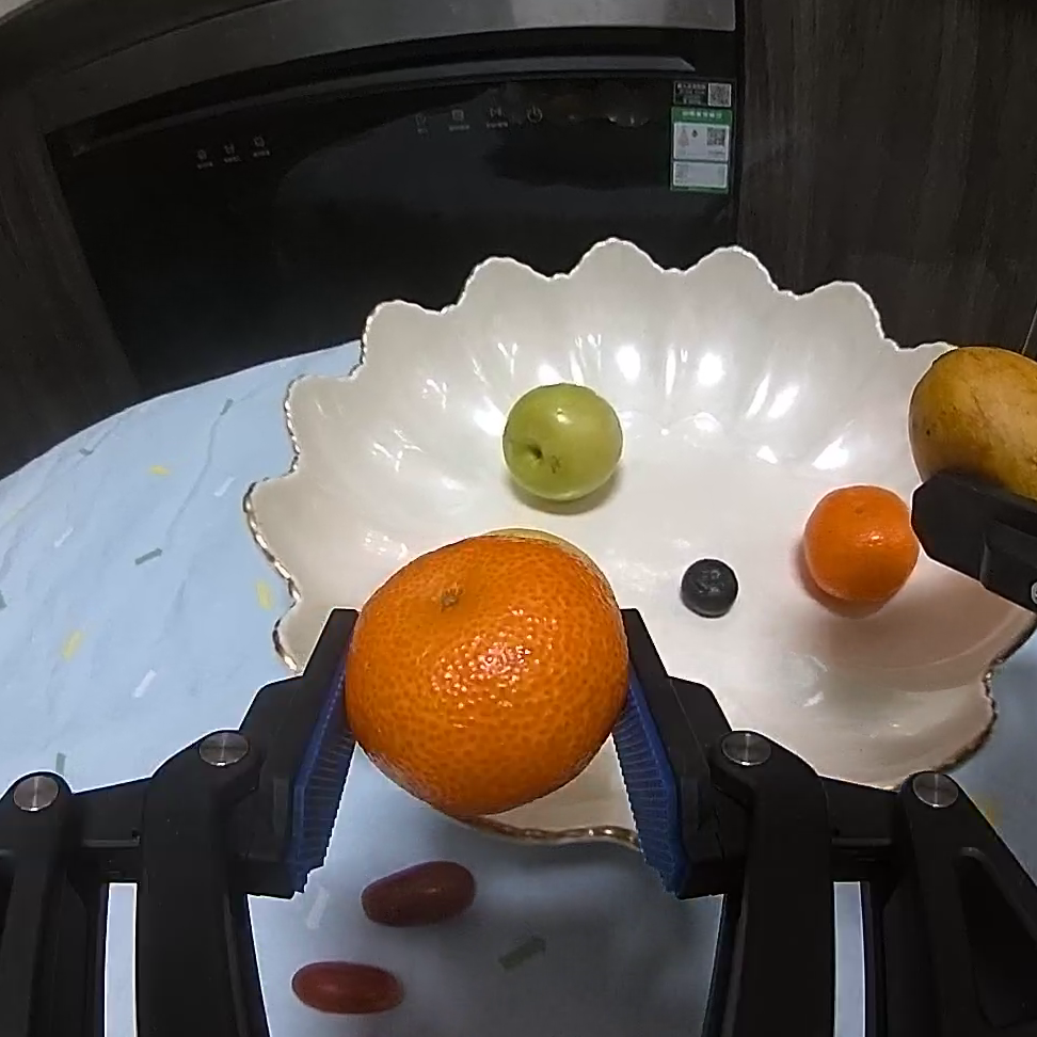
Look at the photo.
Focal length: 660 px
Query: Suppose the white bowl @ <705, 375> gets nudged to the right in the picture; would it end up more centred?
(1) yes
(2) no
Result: 2
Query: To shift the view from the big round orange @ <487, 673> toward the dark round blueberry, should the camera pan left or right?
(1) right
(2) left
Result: 1
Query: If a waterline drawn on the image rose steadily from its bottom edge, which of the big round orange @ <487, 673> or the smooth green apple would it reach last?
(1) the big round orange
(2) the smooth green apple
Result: 2
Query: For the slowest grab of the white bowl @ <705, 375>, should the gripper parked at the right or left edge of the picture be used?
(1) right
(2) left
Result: 2
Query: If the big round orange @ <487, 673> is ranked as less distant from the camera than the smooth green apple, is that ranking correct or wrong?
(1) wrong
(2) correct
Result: 2
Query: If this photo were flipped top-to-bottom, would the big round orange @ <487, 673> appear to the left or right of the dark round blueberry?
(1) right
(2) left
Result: 2
